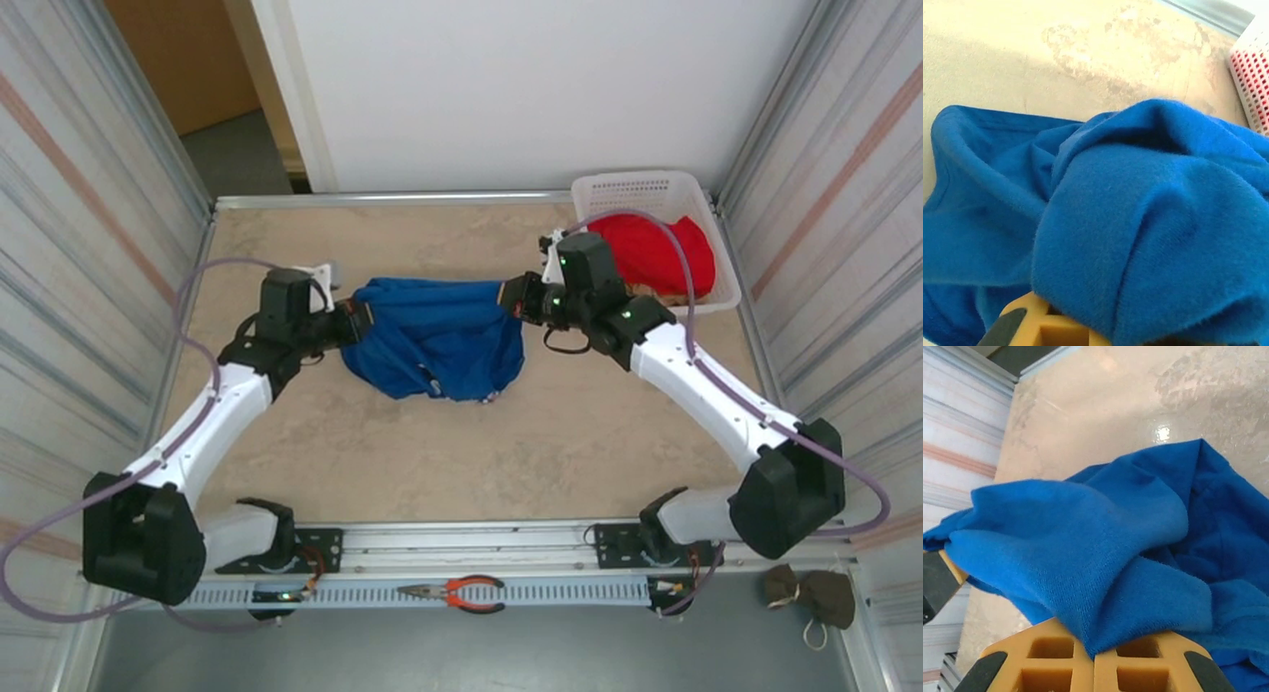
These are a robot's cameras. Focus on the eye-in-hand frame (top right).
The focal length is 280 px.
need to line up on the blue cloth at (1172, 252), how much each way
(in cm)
1.2 centimetres right, 3.0 centimetres up
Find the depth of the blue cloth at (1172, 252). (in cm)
5.9 centimetres
